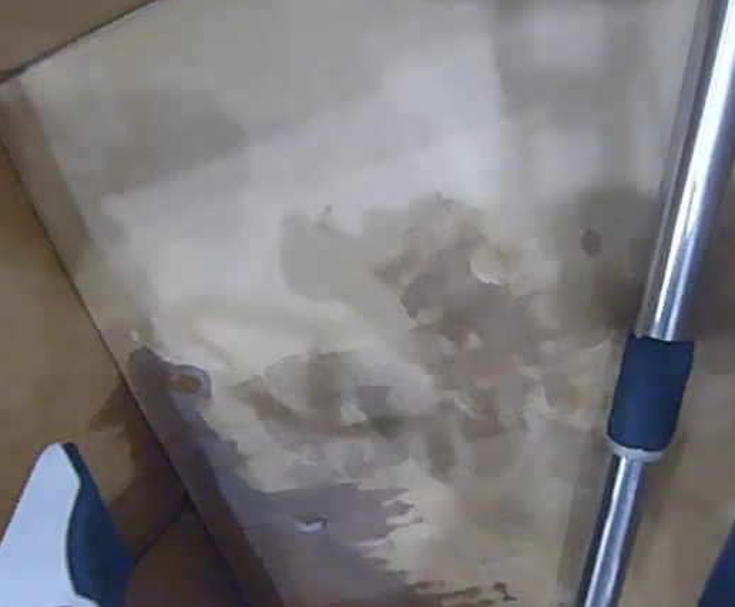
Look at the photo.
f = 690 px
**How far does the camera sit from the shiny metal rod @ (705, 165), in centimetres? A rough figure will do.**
16 cm

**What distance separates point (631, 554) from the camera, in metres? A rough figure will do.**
0.20 m

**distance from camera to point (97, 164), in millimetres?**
216 mm

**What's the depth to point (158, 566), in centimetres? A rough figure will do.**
22 cm

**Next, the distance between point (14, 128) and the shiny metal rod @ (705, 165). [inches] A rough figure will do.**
8 in

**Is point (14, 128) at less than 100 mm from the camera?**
no

